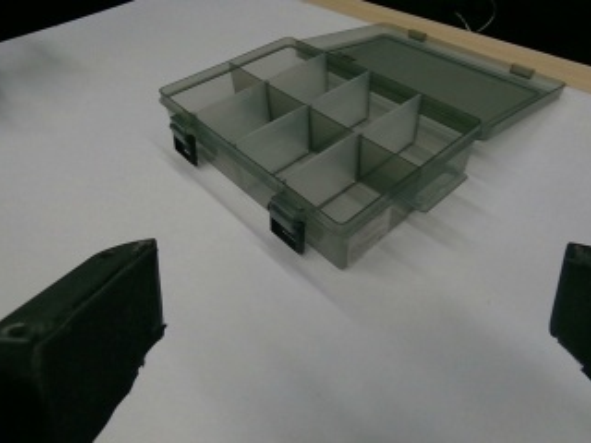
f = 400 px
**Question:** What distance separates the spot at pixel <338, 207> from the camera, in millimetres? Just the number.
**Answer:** 264

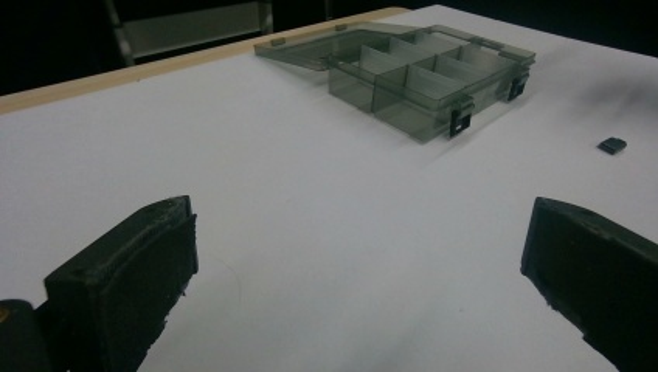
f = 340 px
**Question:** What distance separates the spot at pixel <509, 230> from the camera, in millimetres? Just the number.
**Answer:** 226

